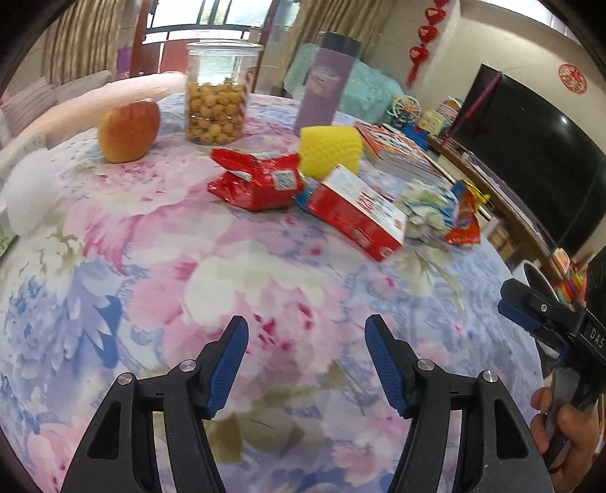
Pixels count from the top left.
Figure out the length of the red box at pixel <352, 212>. Tell me briefly.
close to 9.4 centimetres

Which object has the greater depth, the floral cloth at pixel <159, 266> or the red box at pixel <352, 212>? Tell me briefly.
Farther: the red box

